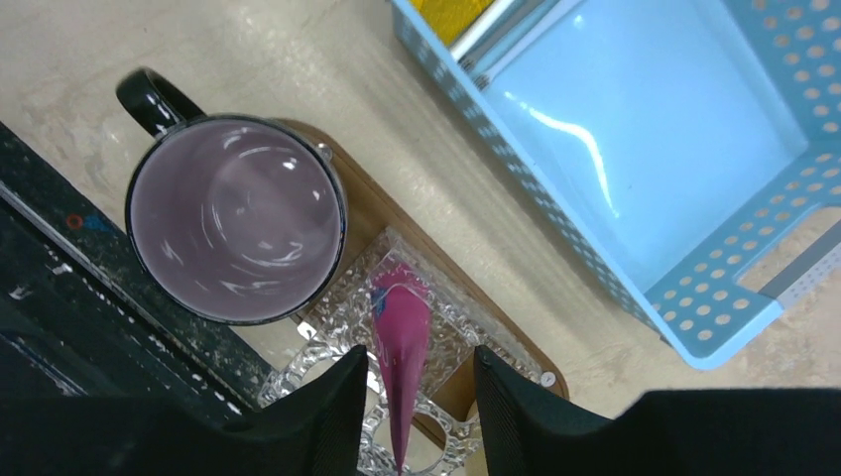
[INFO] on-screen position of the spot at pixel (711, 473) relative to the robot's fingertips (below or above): below
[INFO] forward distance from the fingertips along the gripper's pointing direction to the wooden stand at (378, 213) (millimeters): 133
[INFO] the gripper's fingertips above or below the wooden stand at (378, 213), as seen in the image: below
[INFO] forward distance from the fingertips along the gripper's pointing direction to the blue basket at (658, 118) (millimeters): 203
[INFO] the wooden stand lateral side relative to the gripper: left
